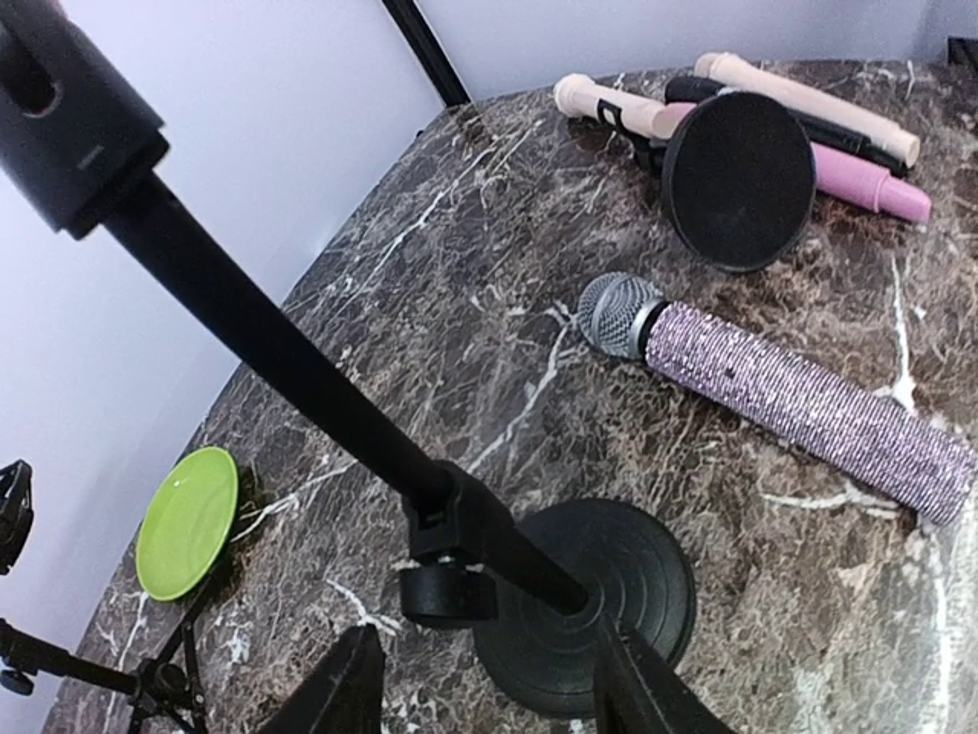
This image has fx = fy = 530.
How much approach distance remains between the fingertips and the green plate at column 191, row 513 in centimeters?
26.6 cm

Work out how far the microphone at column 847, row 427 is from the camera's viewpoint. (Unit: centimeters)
19.0 cm

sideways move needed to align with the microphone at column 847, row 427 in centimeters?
right 16.0 cm

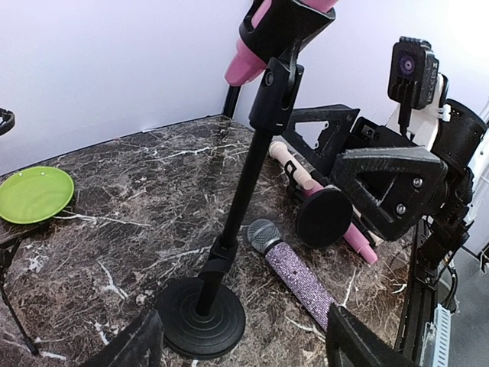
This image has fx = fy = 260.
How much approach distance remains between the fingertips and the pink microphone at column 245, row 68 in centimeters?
11.8 cm

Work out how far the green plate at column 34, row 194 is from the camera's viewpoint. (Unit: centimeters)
35.9 cm

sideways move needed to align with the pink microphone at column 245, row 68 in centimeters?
right 0.2 cm

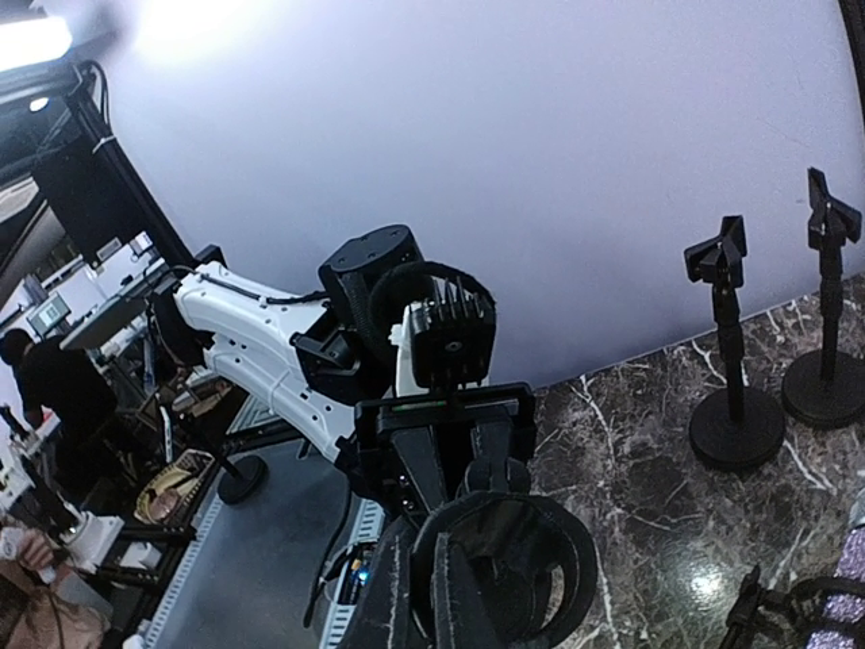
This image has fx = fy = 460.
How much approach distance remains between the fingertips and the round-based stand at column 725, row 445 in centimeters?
23.7 cm

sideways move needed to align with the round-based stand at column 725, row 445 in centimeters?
right 30.5 cm

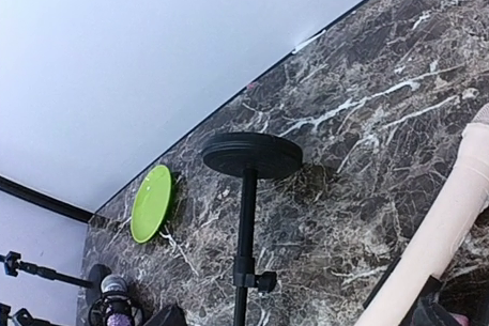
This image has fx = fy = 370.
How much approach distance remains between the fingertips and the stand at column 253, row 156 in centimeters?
26.1 cm

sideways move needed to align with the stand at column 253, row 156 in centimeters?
left 4.8 cm

